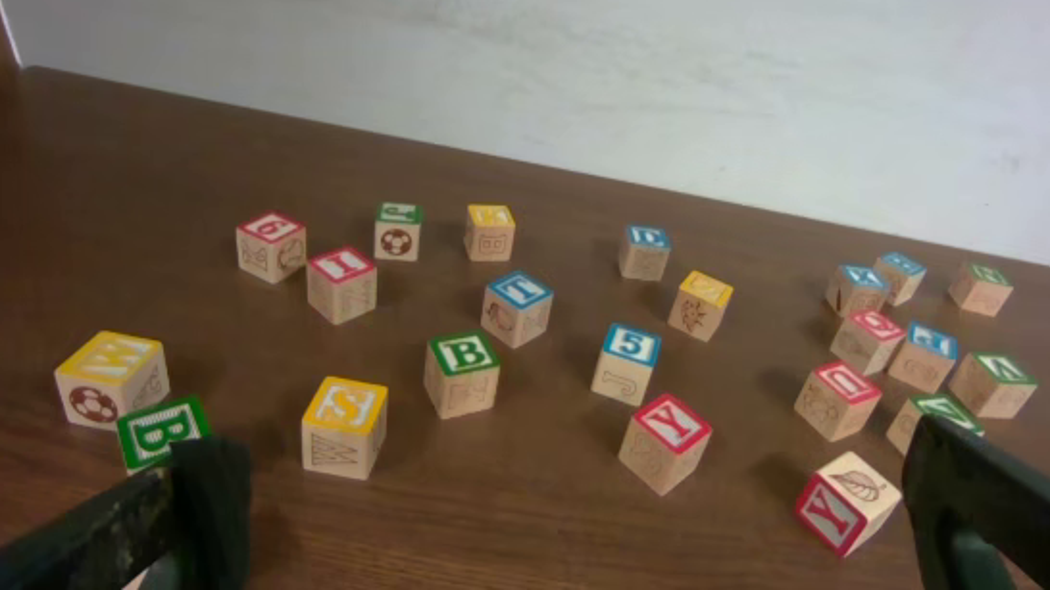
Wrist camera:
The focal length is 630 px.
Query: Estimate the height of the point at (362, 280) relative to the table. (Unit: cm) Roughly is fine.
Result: 3
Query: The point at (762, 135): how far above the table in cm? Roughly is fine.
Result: 7
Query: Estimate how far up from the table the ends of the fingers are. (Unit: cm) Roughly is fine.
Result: 17
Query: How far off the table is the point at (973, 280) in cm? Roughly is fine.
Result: 3
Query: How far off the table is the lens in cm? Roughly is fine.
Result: 25
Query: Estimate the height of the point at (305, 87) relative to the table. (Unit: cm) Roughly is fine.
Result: 3
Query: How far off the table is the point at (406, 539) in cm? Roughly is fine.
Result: 0
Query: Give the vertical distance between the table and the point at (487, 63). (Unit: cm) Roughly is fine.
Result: 9
